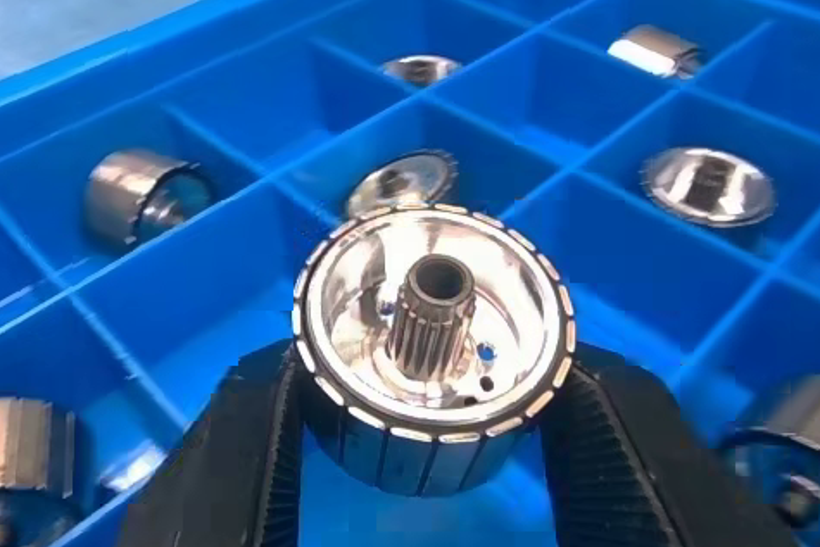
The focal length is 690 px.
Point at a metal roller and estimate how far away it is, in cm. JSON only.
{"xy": [435, 321], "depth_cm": 8.2}
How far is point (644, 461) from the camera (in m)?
0.066
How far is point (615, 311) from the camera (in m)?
0.180
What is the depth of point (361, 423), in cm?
8.1
